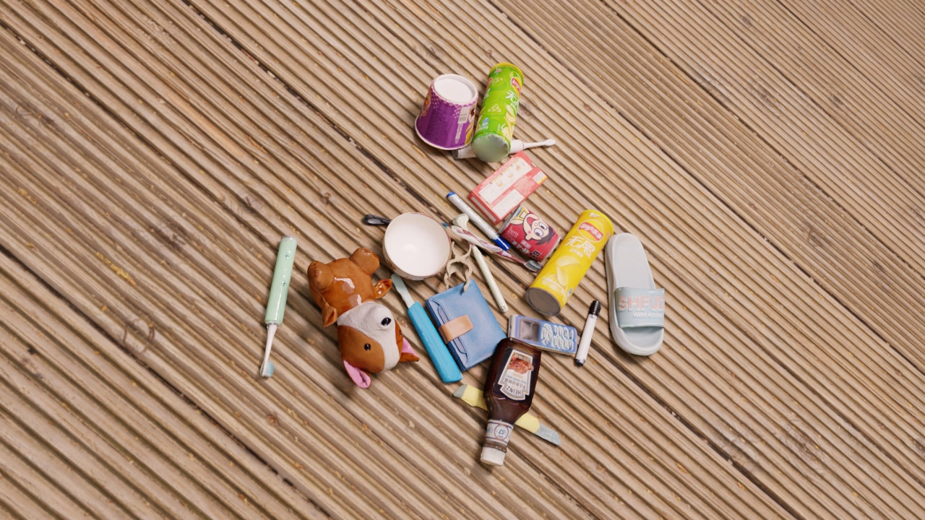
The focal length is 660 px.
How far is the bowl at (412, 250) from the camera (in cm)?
108.8
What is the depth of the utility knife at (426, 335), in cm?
106.6
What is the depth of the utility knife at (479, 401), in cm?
106.1
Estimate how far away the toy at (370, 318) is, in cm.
99.0
